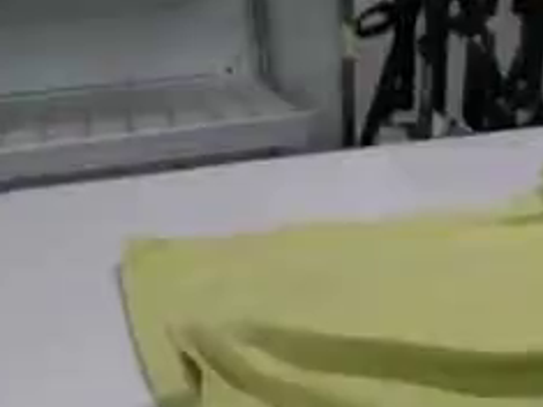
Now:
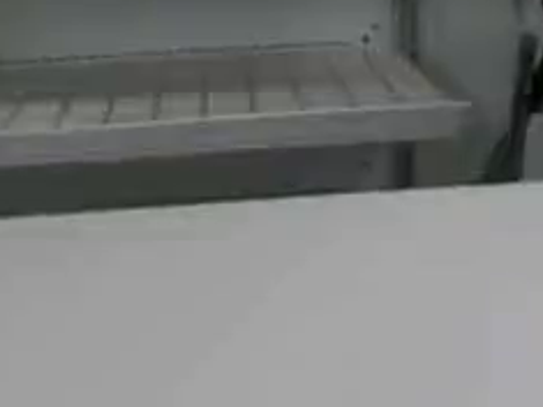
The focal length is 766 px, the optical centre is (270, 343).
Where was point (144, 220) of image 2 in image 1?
[29, 196]
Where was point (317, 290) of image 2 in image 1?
[161, 224]
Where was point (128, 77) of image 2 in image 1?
[16, 112]
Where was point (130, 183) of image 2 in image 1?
hidden
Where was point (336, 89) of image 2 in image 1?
[202, 111]
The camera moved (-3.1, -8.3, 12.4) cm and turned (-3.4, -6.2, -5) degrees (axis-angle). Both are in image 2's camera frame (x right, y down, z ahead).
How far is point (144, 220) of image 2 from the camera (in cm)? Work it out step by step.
Same point in image 1: (29, 196)
Lens distortion: small
Corrected for the turn = (29, 196) rotated by (3.4, 6.2, 5) degrees = (130, 136)
Shift in y = 136 - 220 = -84 px
Pixels from centre = 136 - 343 = -207 px
Depth = (focal length * move down - pixels from centre * move ahead) / shift = (766 * (-8.3) - (-207) * 12.4) / (-84) = (-6357.8 - (-2566.8)) / (-84) = -3791 / (-84) = 45.1 cm
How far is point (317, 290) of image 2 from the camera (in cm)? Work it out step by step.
Same point in image 1: (161, 224)
Lens distortion: small
Corrected for the turn = (161, 224) rotated by (3.4, 6.2, 5) degrees = (257, 173)
Shift in y = 173 - 290 = -117 px
Pixels from centre = 173 - 343 = -170 px
Depth = (focal length * move down - pixels from centre * move ahead) / shift = (766 * (-8.3) - (-170) * 12.4) / (-117) = (-6357.8 - (-2108)) / (-117) = -4249.8 / (-117) = 36.3 cm
